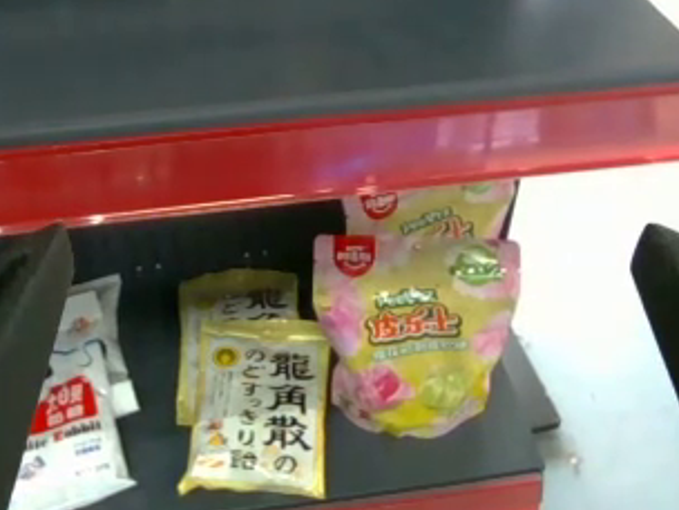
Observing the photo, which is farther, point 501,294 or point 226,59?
point 501,294

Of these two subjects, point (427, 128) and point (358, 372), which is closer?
point (427, 128)

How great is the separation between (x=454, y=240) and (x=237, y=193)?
12.17 inches

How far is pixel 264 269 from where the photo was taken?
2.753 ft

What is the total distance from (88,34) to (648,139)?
0.993 ft

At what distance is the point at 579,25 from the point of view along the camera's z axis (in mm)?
409

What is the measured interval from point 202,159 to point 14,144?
0.278 ft

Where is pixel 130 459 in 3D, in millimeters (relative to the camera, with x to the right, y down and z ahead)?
(-196, 193, 678)

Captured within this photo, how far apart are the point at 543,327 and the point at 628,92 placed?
122.9 cm

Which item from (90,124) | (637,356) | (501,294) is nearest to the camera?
(90,124)

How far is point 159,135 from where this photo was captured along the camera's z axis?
1.096 feet

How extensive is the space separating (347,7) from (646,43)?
0.160 m

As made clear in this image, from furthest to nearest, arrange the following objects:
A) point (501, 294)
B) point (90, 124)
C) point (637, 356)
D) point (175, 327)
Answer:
1. point (637, 356)
2. point (175, 327)
3. point (501, 294)
4. point (90, 124)

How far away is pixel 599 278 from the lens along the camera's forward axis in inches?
64.87

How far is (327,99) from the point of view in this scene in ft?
1.146

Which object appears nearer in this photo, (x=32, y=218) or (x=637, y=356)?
(x=32, y=218)

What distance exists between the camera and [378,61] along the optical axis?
0.377 m

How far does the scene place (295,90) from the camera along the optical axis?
1.165 ft

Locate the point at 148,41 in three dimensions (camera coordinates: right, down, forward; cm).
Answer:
(-10.3, -11.5, 39.7)

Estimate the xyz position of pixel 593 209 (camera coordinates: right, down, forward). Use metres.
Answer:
(0.603, -0.107, 1.797)

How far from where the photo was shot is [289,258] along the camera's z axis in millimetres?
840

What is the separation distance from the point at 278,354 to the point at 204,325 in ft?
0.281

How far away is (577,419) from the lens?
1.371 metres
